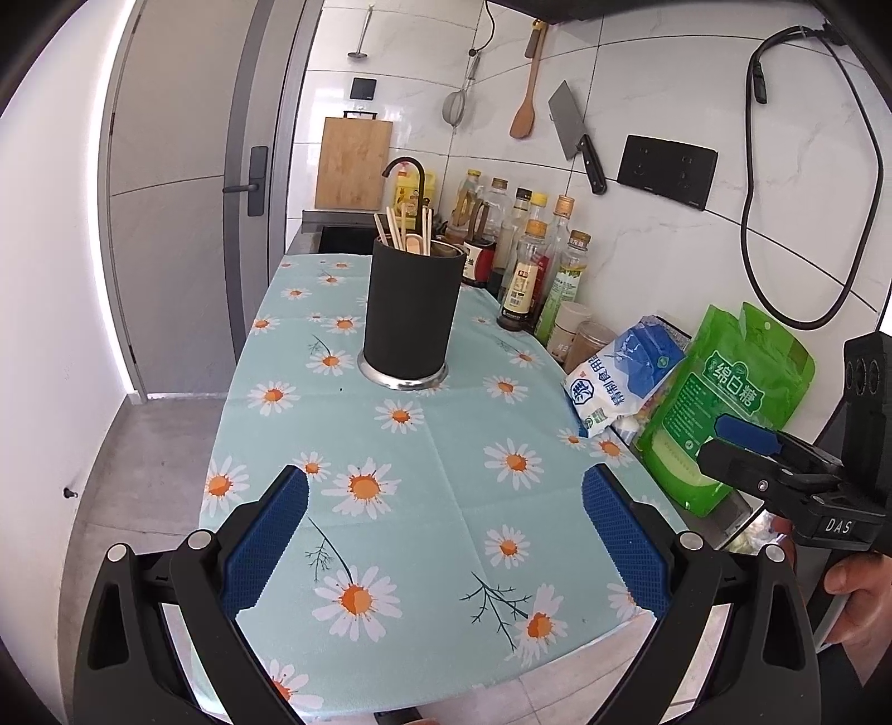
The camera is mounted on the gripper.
In this photo, of the black cylindrical utensil holder and the dark faucet, the one closer to the camera is the black cylindrical utensil holder.
In this photo, of the green sugar bag and the cutting board, the one closer to the camera is the green sugar bag.
The true width of the black cylindrical utensil holder is 0.099 m.
